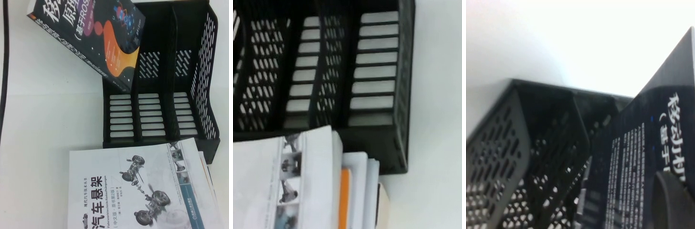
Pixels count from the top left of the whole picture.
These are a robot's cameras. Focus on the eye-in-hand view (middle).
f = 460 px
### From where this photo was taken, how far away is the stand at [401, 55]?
~46.9 centimetres

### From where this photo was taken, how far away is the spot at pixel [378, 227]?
~43.4 centimetres

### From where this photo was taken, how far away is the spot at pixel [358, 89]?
~56.8 centimetres

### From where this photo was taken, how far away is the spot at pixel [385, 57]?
~59.0 centimetres

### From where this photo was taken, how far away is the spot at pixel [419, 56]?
~58.2 centimetres

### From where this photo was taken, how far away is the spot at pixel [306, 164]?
~41.6 centimetres

